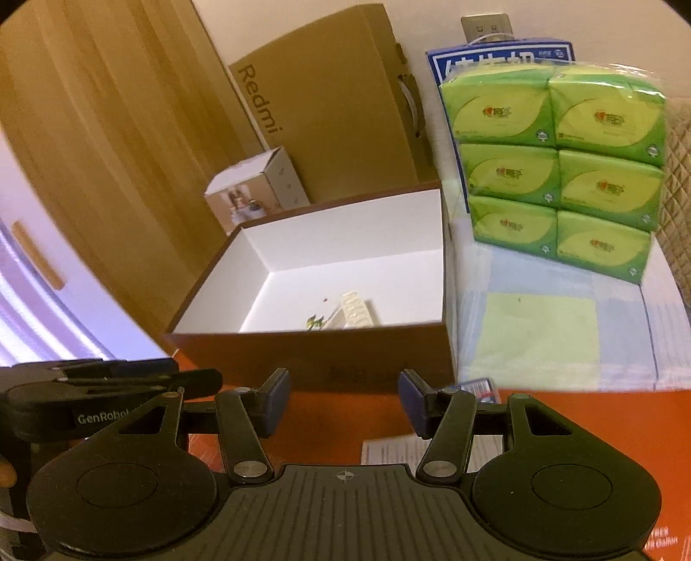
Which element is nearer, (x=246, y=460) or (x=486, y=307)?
(x=246, y=460)

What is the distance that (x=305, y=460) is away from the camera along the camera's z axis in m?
0.316

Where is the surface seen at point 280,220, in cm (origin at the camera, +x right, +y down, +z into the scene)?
(-10.3, -12.4, 50.0)

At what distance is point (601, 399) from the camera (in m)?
0.234

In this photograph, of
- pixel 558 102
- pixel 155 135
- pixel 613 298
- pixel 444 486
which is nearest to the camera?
pixel 444 486

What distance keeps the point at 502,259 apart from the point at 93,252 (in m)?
0.619

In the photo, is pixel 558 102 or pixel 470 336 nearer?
pixel 558 102

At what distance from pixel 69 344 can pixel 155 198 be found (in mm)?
932

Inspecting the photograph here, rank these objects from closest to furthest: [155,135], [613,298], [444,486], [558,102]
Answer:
[444,486] < [558,102] < [613,298] < [155,135]

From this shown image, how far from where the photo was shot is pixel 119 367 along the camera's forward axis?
0.189 m

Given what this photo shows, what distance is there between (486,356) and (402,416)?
0.111 metres

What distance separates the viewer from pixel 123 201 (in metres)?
0.431

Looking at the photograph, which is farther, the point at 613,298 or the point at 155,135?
the point at 155,135

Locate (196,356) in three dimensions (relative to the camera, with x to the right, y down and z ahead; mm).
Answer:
(-190, 74, 382)

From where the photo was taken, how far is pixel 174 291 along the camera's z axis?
21.18 inches

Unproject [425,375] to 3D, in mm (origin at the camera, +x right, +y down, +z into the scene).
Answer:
(76, 73, 295)

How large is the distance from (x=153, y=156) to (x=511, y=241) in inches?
23.91

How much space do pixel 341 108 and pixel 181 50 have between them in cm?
38.8

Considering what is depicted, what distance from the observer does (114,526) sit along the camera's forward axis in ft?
0.108

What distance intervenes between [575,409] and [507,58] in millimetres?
444

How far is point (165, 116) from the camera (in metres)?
0.471

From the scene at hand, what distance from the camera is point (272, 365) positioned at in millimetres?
343

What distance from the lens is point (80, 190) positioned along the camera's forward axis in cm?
35.7
